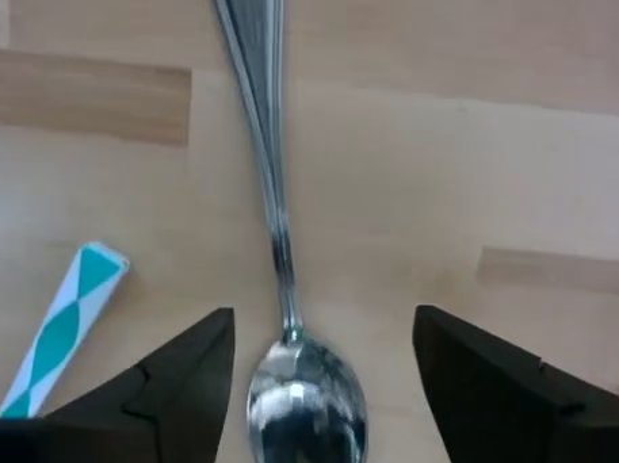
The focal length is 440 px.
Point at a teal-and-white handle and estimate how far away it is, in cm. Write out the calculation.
Location: (65, 325)
Endpoints: (42, 324), (78, 345)
Apparent span = √((78 - 42)² + (345 - 324)²) = 42 px
True span ≈ 1.3 cm
Depth = focal length × true span / apparent span = 440 × 1.3 / 42 = 13.6 cm
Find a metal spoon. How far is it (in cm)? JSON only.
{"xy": [304, 405], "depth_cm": 13.9}
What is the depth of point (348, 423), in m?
0.142
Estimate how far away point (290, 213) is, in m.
0.138
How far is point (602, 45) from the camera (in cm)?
12.8
